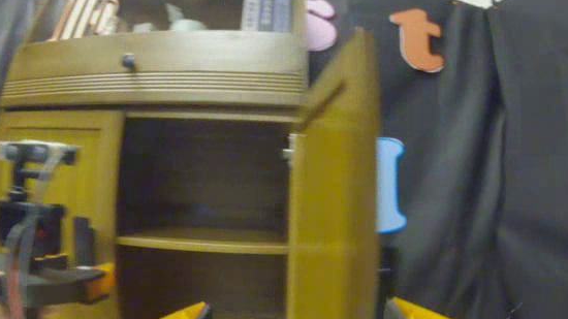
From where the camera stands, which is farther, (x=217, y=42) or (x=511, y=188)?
(x=511, y=188)

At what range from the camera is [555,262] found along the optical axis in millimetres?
609

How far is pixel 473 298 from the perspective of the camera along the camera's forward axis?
83.4 cm

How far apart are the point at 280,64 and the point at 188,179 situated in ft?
1.224

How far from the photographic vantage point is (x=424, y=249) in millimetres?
850

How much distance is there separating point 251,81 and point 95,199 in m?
0.304

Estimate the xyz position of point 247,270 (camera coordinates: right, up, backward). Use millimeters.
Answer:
(-84, -286, -706)

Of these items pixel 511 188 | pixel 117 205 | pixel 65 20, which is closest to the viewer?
pixel 117 205

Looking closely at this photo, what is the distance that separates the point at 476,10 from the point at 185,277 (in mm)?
1449

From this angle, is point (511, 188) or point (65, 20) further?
point (511, 188)

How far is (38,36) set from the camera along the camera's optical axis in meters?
0.457

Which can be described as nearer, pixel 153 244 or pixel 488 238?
pixel 153 244

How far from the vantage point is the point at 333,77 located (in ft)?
0.918

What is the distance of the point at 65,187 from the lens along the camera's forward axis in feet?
1.368

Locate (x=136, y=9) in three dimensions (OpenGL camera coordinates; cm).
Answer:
(-43.4, 50.2, -81.1)

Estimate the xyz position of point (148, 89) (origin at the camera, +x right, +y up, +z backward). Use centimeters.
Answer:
(-20.1, 11.9, -44.9)

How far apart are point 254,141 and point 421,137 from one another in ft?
1.797

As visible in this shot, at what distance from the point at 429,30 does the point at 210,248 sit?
1.043 metres

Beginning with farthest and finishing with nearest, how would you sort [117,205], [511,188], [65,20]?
1. [511,188]
2. [65,20]
3. [117,205]

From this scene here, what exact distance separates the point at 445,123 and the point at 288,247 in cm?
73.0

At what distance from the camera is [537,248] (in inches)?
26.76

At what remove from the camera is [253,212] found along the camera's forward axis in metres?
0.718

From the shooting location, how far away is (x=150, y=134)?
0.556 metres
